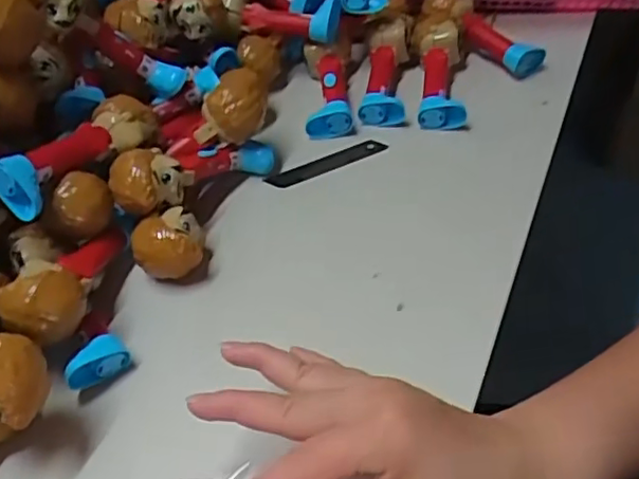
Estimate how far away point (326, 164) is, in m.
0.514
